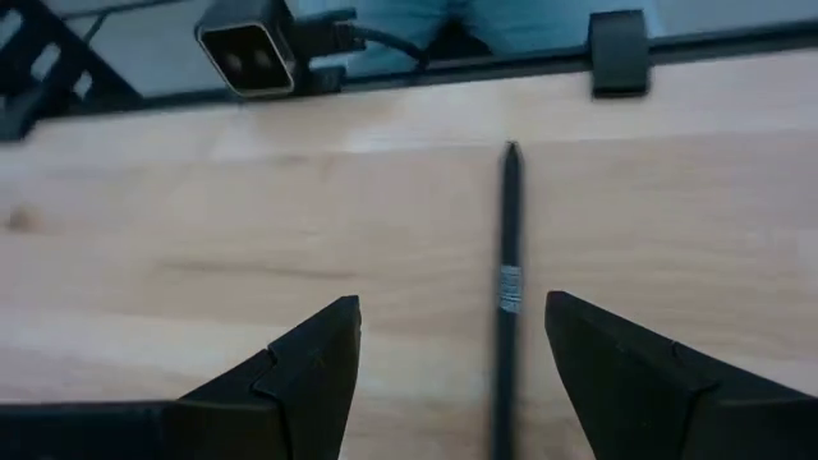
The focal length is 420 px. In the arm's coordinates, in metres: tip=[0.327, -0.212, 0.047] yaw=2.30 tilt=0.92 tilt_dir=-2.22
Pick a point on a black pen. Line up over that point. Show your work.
Black pen: pixel (508, 288)
Spot straight below the gripper: (476, 356)
Error right in the picture ≈ 0.014 m
Error up in the picture ≈ 0.025 m
Picture right, in the arm's axes = (cos(yaw), sin(yaw)) = (cos(2.30), sin(2.30)) = (-0.666, 0.746)
Picture up, in the arm's axes = (-sin(yaw), cos(yaw)) = (-0.746, -0.666)
Move = error right × picture right + error up × picture up = 0.014 × (-0.666, 0.746) + 0.025 × (-0.746, -0.666) = (-0.028, -0.006) m
New position = tip + move = (0.327, -0.212) + (-0.028, -0.006) = (0.299, -0.218) m
Length of the move = √((-0.028)² + (-0.006)²) = 0.029 m
Lined up already (within 0.02 m)? 0.029 ≥ 0.02, so no
